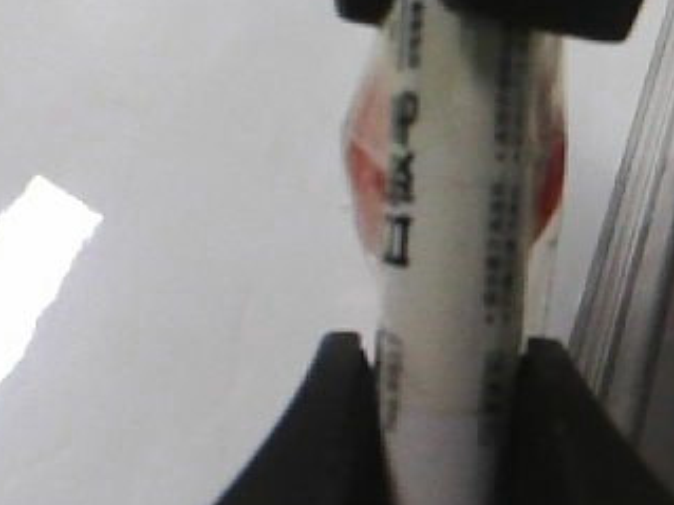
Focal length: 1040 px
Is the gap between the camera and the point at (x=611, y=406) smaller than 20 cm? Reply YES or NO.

NO

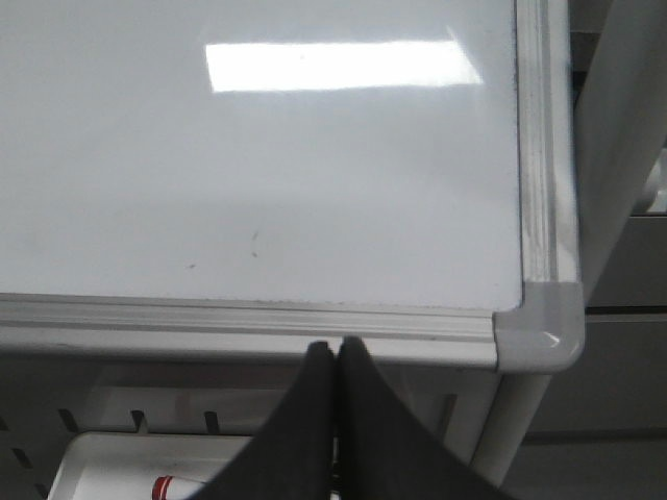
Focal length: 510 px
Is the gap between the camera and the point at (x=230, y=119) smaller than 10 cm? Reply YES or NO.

NO

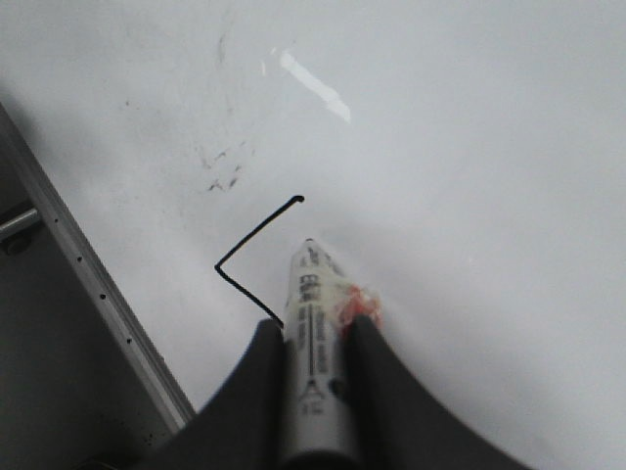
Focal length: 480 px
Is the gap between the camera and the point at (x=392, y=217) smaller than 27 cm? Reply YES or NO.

YES

